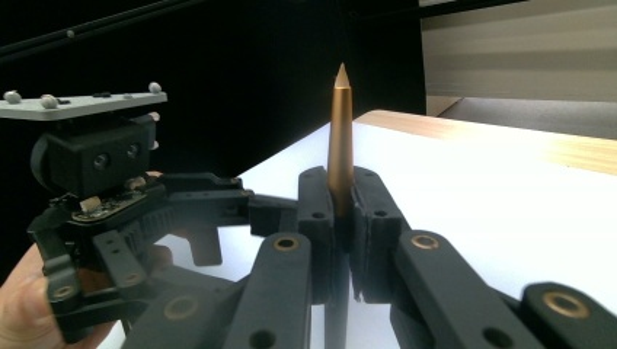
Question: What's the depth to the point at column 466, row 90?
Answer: Approximately 1574 mm.

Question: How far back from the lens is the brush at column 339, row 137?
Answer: Approximately 92 mm.

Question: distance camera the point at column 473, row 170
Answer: Approximately 367 mm.

